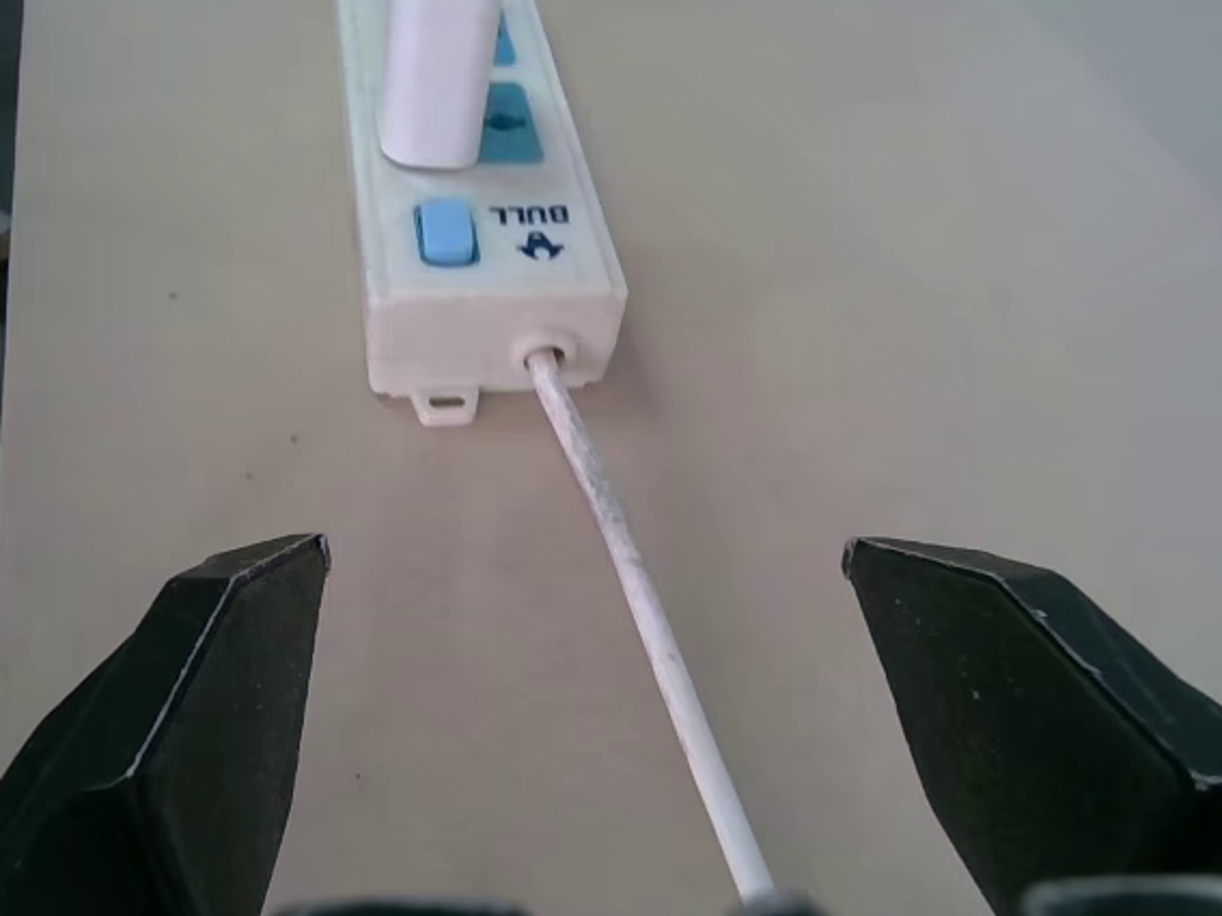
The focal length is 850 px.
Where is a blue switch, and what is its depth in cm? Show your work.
Position in the image: (442, 220)
Endpoints: (416, 236), (472, 230)
Apparent span = √((472 − 416)² + (236 − 230)²) = 56 px
True span ≈ 1.2 cm
Distance = focal length × true span / apparent span = 850 × 1.2 / 56 = 18.2 cm
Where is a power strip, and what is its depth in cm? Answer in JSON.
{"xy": [492, 264], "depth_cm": 18.0}
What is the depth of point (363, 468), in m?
0.194
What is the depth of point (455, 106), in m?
0.183
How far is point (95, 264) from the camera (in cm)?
21.1
